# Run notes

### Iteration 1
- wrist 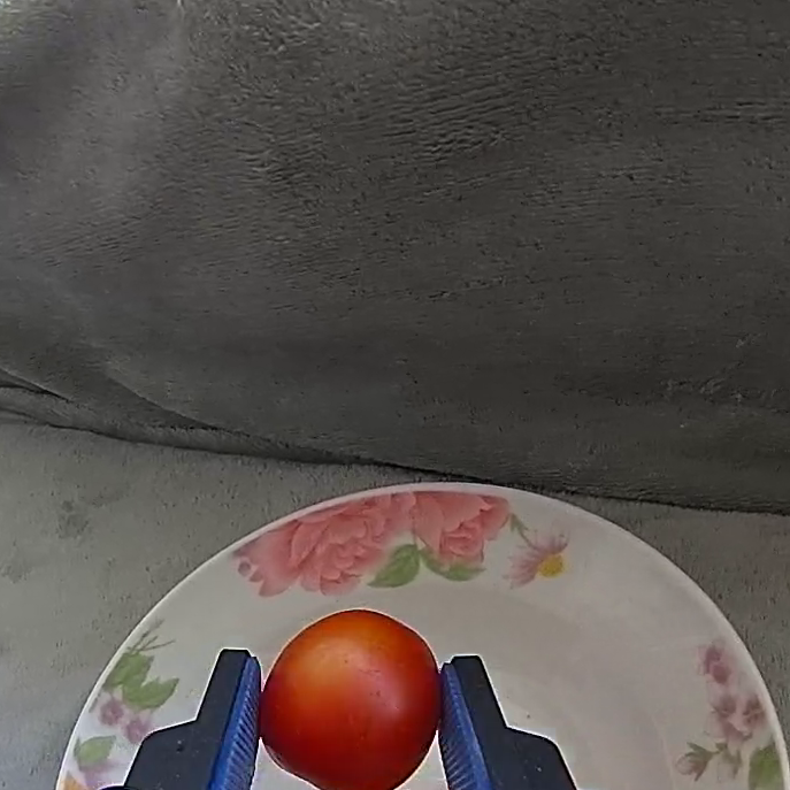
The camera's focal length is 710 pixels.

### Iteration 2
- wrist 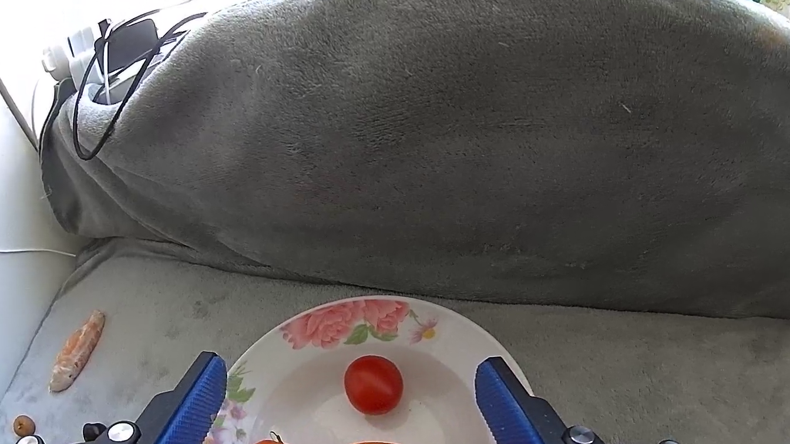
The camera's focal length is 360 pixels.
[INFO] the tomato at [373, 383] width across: 31 mm
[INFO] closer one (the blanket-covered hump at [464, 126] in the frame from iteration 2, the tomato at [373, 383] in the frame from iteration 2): The blanket-covered hump
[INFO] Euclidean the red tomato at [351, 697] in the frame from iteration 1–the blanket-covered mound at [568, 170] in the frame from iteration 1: 111 mm
